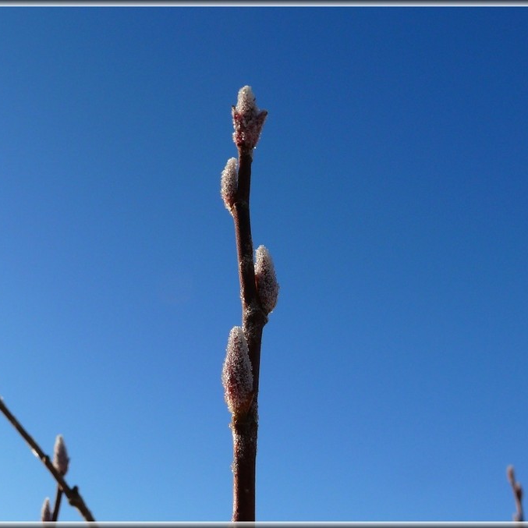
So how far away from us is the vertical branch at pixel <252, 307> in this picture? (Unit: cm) 14.8
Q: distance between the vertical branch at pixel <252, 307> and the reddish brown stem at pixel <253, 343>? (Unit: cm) 0.7
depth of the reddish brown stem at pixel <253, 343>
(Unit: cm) 14.5
